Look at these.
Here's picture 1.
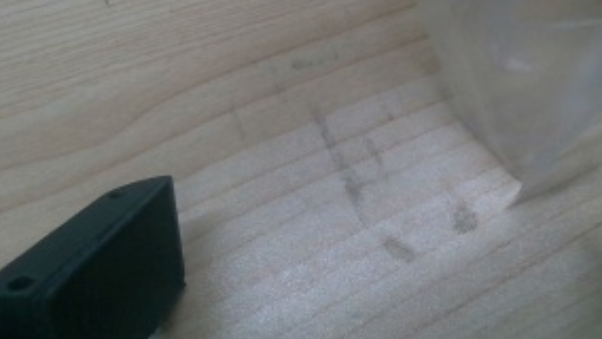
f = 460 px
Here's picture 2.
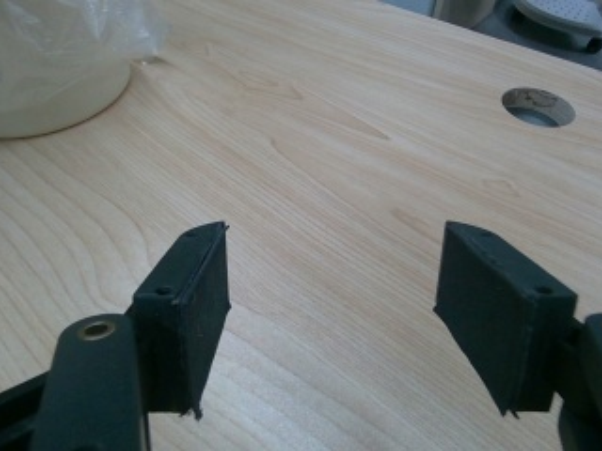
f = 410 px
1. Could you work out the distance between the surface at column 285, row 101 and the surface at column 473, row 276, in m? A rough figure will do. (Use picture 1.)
Approximately 0.06 m.
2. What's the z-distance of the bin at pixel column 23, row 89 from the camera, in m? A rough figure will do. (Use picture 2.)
About 0.23 m.
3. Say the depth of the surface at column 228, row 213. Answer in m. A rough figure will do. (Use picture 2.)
0.22 m or so.
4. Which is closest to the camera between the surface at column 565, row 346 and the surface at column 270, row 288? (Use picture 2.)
the surface at column 565, row 346
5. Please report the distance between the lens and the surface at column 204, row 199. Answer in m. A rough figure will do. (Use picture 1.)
0.11 m.
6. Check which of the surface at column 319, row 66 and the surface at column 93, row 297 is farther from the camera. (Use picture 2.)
It's the surface at column 319, row 66.
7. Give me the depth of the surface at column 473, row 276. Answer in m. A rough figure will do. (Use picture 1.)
Estimated at 0.10 m.
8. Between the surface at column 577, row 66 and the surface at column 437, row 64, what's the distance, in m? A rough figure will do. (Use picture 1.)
Roughly 0.04 m in a straight line.
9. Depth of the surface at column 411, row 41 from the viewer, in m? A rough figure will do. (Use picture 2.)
Roughly 0.35 m from the viewpoint.
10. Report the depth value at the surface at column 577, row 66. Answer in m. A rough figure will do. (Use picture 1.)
That's 0.11 m.
